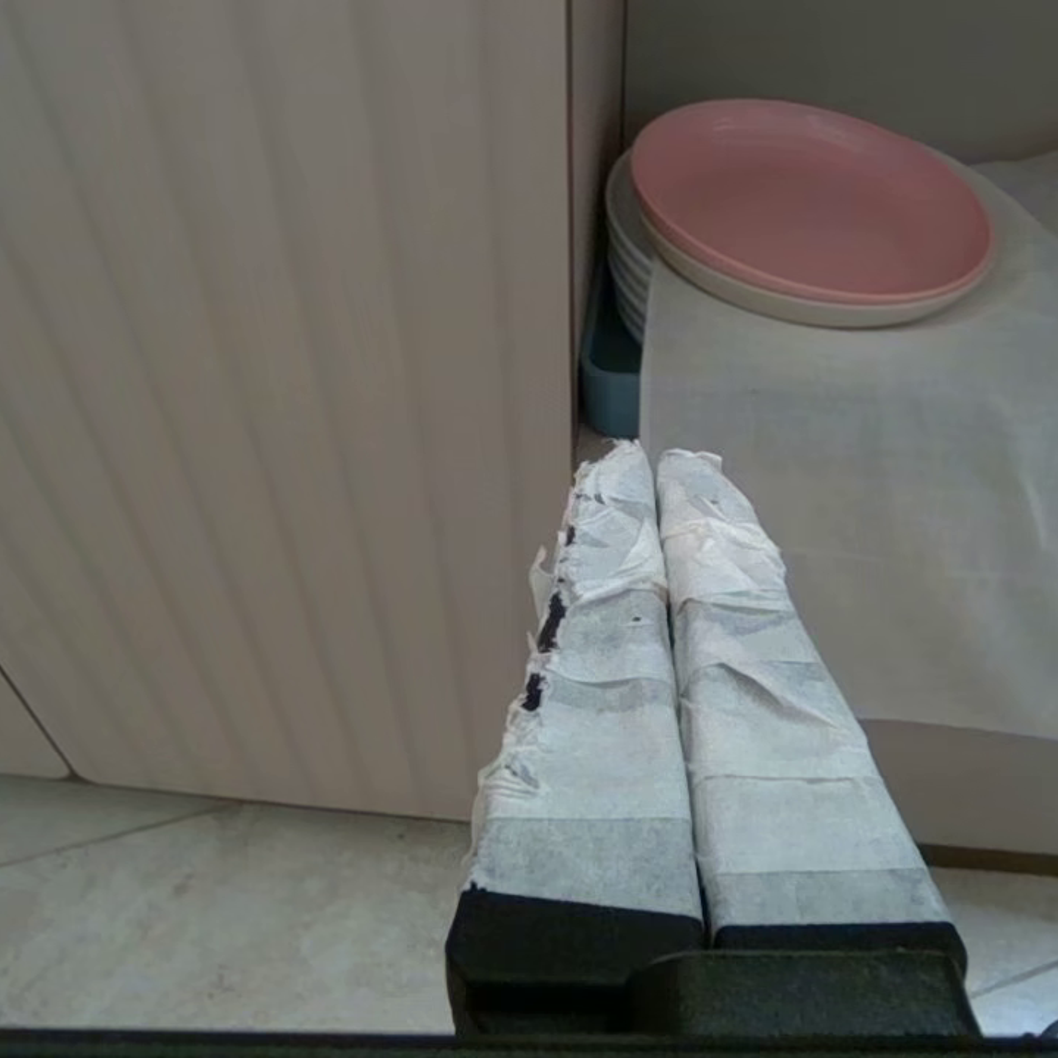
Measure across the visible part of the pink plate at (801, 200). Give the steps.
True size ~ 19.5 cm
Opposite edges: (631, 160), (991, 246)
Apparent size = sqrt((991 - 631)**2 + (246 - 160)**2) = 370 px
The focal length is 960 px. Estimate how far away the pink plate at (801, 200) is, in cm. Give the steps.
Depth = focal length * true size / apparent size = 960 * 19.5 / 370 = 50.6 cm
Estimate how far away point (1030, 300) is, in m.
0.498
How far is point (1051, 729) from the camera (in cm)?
58.2
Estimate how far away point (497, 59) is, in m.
0.341
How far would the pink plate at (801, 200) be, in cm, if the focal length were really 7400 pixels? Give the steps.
Depth = focal length * true size / apparent size = 7400 * 19.5 / 370 = 390.0 cm
